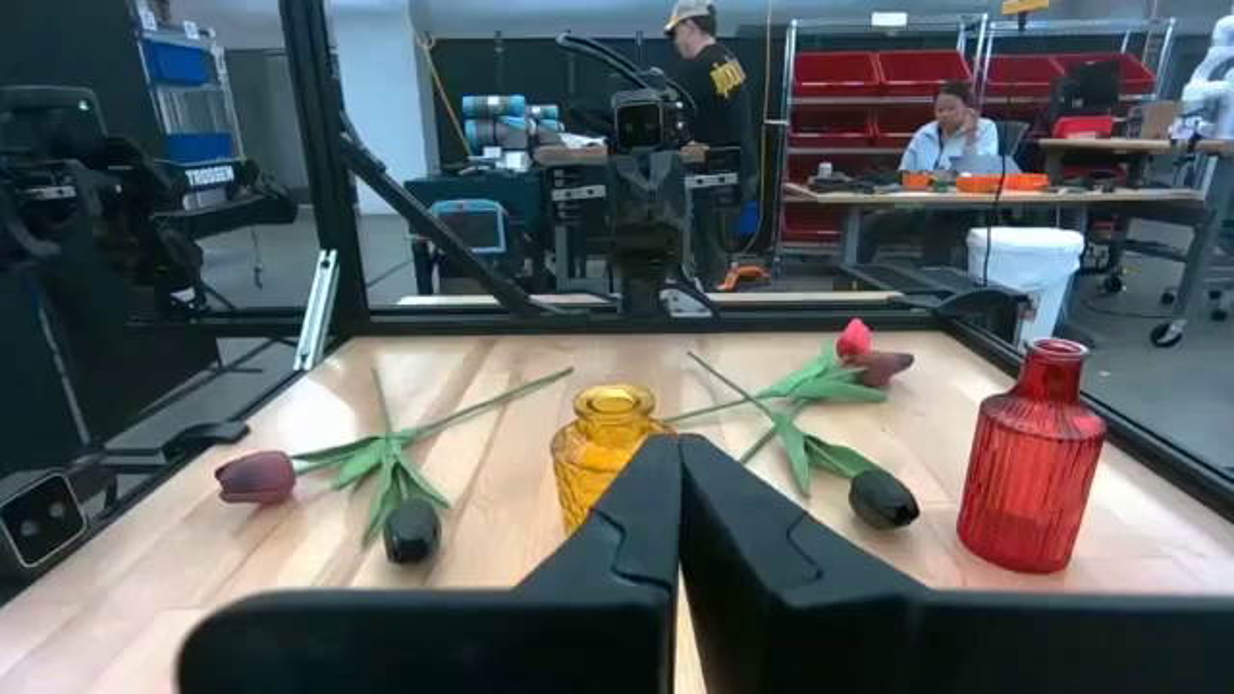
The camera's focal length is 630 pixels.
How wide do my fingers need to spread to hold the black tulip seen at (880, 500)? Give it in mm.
40mm
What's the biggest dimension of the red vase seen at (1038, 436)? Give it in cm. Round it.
13cm
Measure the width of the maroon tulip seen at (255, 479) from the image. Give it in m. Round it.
0.03m
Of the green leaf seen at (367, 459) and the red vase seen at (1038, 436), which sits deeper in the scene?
the green leaf
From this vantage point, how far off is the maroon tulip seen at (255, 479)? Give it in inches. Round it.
16in
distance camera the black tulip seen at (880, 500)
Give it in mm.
375mm
